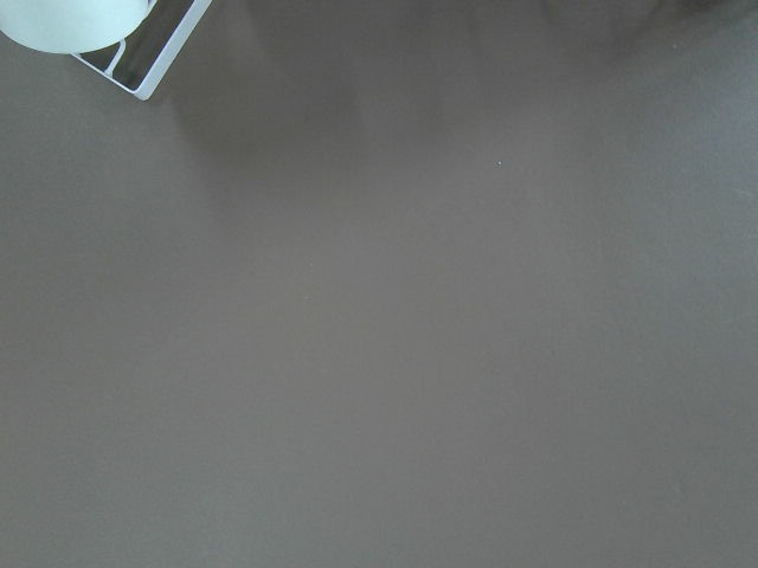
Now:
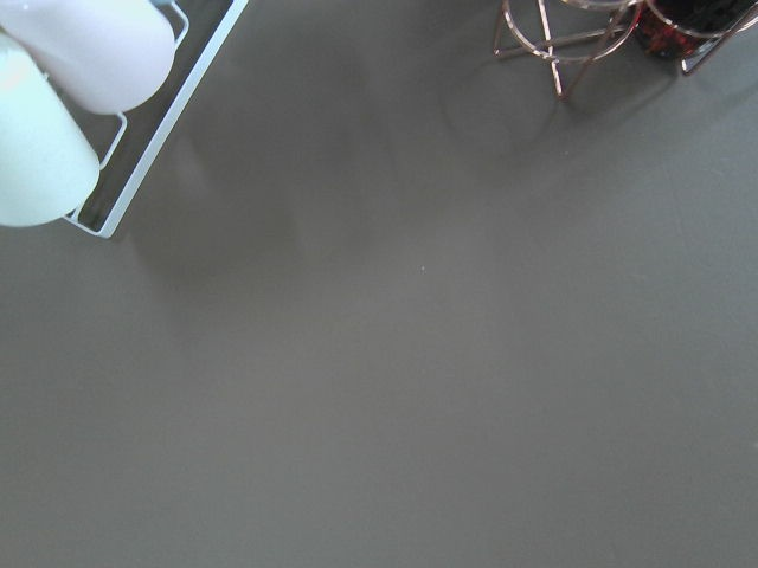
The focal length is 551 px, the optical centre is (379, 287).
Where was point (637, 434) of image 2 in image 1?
[686, 397]
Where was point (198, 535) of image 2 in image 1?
[217, 479]
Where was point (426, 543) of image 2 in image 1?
[456, 499]
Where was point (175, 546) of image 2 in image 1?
[193, 489]
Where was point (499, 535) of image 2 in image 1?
[533, 495]
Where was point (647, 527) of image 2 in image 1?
[689, 494]
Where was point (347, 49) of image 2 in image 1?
out of view
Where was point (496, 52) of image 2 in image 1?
out of view
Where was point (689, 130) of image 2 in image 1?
out of view
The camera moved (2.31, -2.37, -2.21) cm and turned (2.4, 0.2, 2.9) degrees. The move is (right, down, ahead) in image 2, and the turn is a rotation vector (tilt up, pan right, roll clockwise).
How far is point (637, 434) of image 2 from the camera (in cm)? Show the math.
Match in image 1: (686, 397)
Lens distortion: small
Without the rotation = (686, 397) rotated by (-2.4, -0.2, -2.9) degrees = (692, 405)
Disparity in x = 692 - 637 = 55 px
Pixels from centre = 692 - 379 = 313 px
Depth = (focal length * move right - pixels from centre * move ahead) / disparity = (551 * 2.31 - 313 * (-2.21)) / 55 = (1272.81 - (-691.73)) / 55 = 1964.54 / 55 = 35.7 cm
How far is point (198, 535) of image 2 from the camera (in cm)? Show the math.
Match in image 1: (217, 479)
Lens distortion: small
Without the rotation = (217, 479) rotated by (-2.4, -0.2, -2.9) degrees = (223, 514)
Disparity in x = 223 - 198 = 25 px
Pixels from centre = 223 - 379 = -156 px
Depth = (focal length * move right - pixels from centre * move ahead) / disparity = (551 * 2.31 - (-156) * (-2.21)) / 25 = (1272.81 - 344.76) / 25 = 928.05 / 25 = 37.1 cm
